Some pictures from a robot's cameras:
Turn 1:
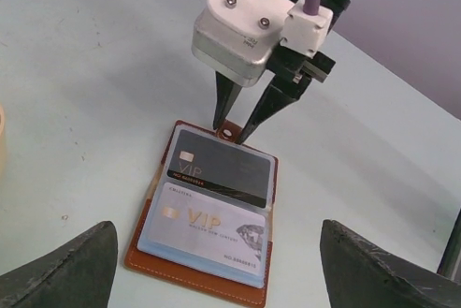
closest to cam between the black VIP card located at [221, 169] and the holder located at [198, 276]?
the holder

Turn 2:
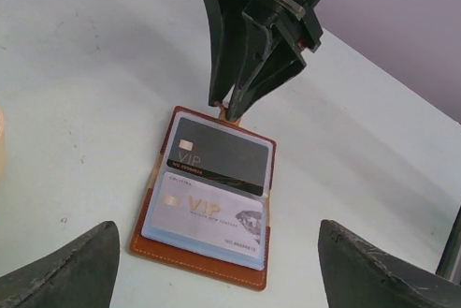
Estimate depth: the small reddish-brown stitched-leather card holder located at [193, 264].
around 28.8 cm

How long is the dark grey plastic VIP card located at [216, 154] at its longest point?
around 8.7 cm

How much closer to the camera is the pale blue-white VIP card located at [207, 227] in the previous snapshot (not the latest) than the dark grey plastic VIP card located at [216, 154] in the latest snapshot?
4.8 cm

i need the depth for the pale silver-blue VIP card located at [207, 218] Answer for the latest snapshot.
around 31.0 cm

